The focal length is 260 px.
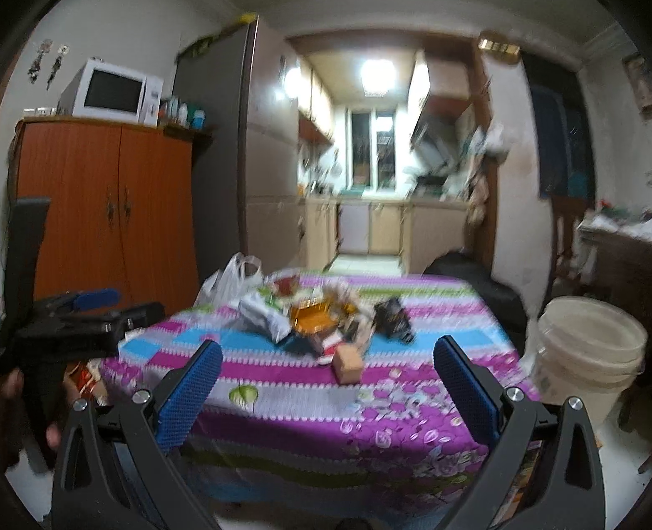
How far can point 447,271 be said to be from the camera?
4.701ft

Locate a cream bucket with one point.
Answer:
[585, 353]

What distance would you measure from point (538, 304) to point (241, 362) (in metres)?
2.013

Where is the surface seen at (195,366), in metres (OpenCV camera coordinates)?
(-0.054, 0.041, 0.089)

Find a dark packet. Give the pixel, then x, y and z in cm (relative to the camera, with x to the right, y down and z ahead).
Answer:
[393,317], at (11.0, 8.5, 40.0)

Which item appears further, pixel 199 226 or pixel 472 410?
pixel 199 226

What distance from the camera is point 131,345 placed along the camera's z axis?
369mm

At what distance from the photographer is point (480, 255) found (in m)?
1.564

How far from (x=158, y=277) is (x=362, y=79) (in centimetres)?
305.8

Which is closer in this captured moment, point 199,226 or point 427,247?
point 199,226

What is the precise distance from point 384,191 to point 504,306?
288.5cm

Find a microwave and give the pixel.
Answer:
(115,96)

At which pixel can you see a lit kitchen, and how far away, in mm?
(368, 182), 3696 mm

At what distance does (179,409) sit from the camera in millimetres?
70

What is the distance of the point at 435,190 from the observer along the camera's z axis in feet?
7.163

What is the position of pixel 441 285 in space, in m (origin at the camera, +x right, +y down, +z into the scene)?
(0.315, 0.055, 0.648)

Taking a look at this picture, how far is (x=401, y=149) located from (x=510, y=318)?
9.987 feet

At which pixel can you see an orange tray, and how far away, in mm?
(315,319), 367 mm

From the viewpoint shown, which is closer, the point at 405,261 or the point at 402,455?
the point at 402,455

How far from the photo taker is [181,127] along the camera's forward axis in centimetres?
81.4

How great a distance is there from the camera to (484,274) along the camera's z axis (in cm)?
138.1

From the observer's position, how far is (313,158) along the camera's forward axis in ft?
11.861

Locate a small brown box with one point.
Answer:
[348,363]
